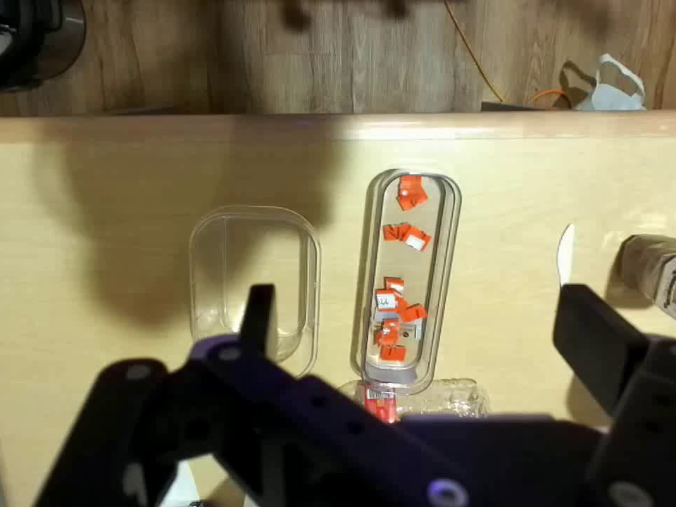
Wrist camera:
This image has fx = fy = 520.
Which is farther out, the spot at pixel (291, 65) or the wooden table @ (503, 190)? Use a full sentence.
Of the spot at pixel (291, 65) and the wooden table @ (503, 190), the one farther from the camera is the spot at pixel (291, 65).
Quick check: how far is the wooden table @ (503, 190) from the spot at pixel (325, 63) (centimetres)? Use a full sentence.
The 3D distance between the wooden table @ (503, 190) and the spot at pixel (325, 63) comes to 80.9 cm.
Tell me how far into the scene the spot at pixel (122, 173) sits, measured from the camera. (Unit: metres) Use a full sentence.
The camera is separated from the spot at pixel (122, 173) by 0.555 m.
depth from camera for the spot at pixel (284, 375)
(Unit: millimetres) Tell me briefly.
The spot at pixel (284, 375) sits 106 mm from the camera.
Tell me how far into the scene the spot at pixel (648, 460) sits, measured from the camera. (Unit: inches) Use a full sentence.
Along the camera's viewing axis, the spot at pixel (648, 460) is 3.0 in out.
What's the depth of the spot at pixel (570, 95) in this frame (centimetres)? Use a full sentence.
The camera is separated from the spot at pixel (570, 95) by 129.3 cm.
